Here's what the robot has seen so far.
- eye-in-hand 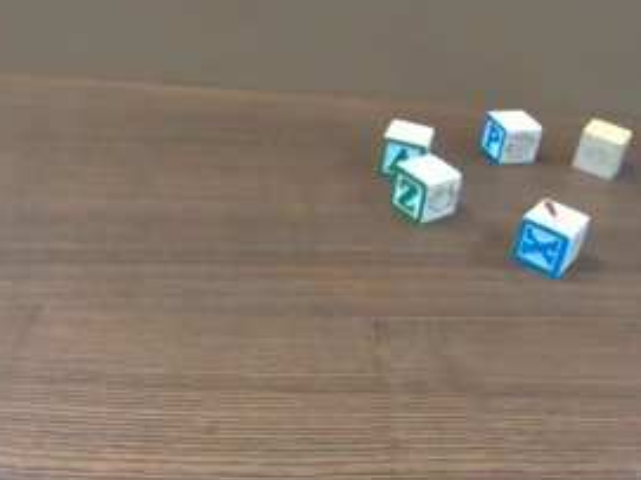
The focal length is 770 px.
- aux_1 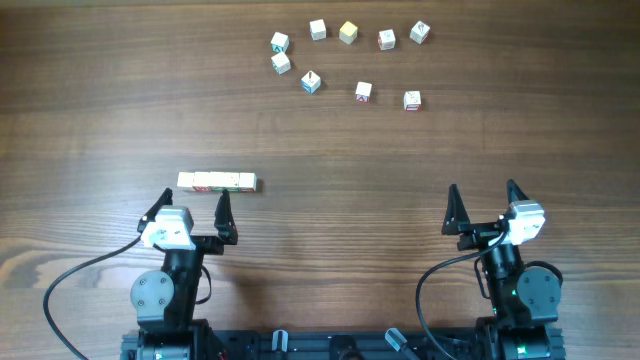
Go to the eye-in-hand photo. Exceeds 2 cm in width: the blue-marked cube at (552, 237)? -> yes
